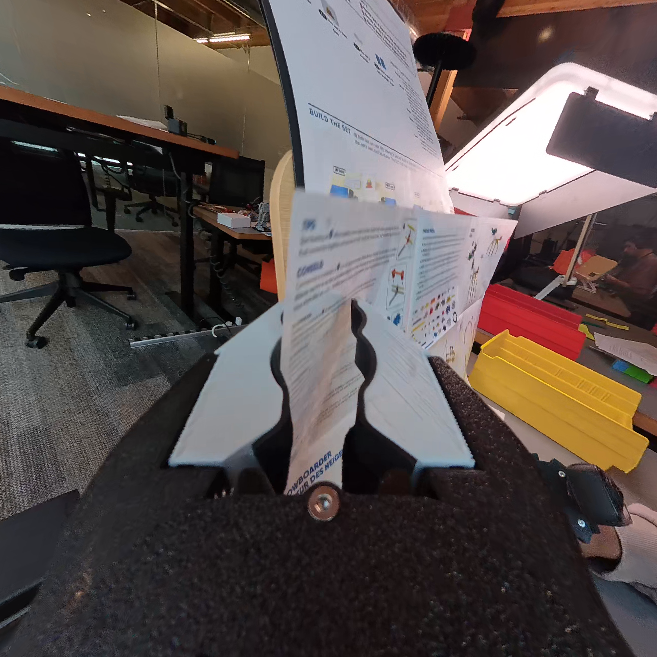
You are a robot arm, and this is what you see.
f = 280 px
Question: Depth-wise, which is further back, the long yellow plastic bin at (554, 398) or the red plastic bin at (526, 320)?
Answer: the red plastic bin

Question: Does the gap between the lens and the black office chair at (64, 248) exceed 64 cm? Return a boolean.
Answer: true

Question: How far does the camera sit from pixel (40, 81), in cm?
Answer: 212.6 cm

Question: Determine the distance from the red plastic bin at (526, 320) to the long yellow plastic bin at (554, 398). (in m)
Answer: 0.266 m

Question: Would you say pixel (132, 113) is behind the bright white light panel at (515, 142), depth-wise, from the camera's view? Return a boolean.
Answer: true

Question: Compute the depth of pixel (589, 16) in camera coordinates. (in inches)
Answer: 105.1 in

